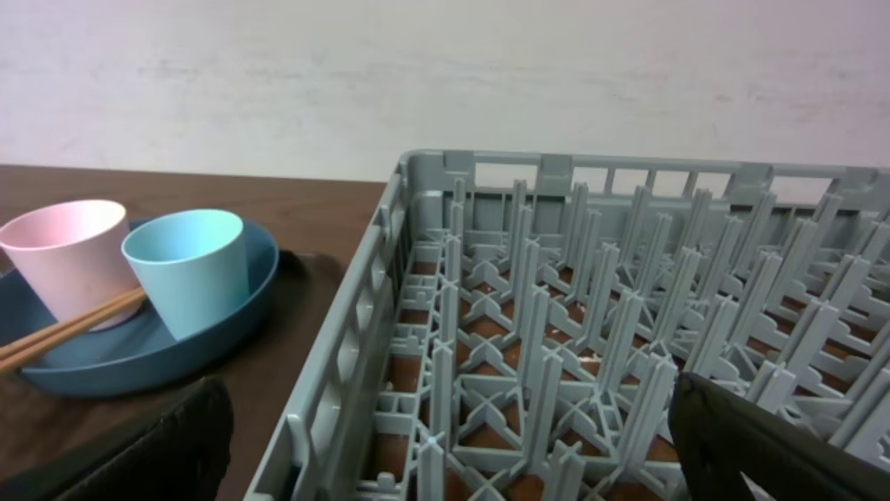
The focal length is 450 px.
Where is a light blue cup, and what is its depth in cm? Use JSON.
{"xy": [177, 277], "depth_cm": 28.5}
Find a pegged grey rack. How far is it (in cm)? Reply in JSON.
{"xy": [440, 415], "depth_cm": 24.8}
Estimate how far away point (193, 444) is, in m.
0.082
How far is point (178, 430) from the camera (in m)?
0.077
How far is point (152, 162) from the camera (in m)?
0.639
